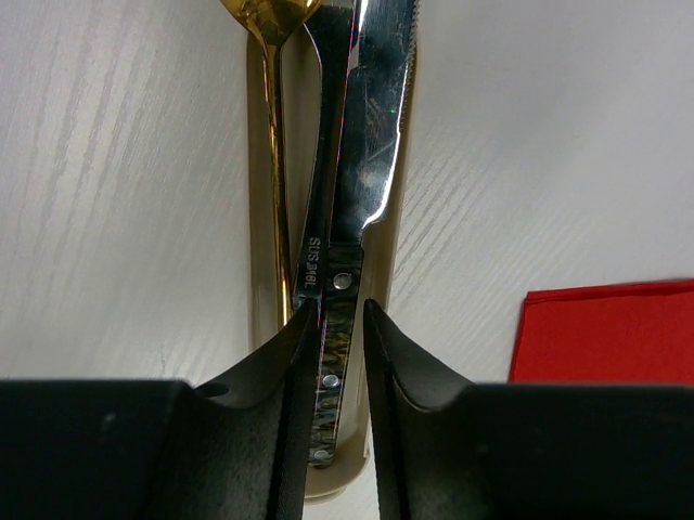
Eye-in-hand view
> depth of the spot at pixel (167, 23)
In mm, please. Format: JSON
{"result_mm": 118}
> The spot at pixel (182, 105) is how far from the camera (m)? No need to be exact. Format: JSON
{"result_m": 0.13}
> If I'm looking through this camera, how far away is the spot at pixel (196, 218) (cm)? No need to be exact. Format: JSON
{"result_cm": 14}
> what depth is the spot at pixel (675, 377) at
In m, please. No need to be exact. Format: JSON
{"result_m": 0.21}
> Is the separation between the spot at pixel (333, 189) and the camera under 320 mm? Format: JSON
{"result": true}
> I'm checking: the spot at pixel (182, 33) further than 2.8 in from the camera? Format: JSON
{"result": true}
